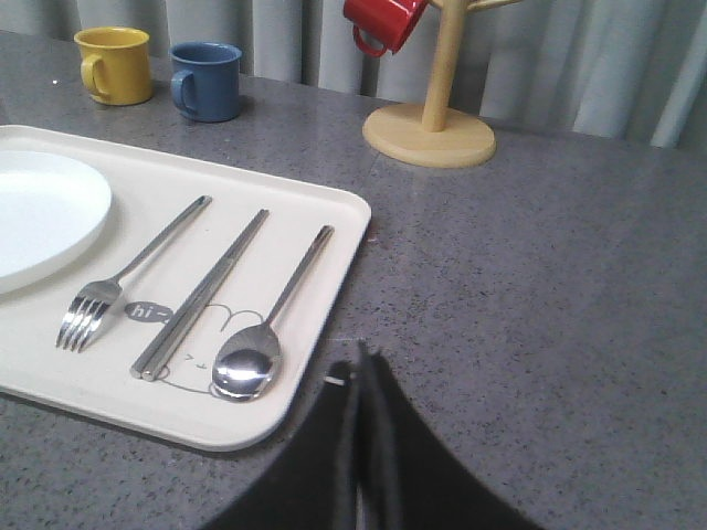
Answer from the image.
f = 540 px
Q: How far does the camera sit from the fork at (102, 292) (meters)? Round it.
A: Approximately 0.34 meters
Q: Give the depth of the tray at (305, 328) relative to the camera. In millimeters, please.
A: Approximately 352 millimeters
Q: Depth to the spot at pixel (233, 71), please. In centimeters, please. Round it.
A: Approximately 59 centimeters
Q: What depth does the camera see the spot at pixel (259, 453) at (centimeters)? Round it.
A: Approximately 28 centimeters
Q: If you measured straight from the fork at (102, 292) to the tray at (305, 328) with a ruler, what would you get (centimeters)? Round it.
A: Approximately 13 centimeters
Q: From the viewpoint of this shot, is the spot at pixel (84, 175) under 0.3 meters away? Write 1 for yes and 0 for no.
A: 0
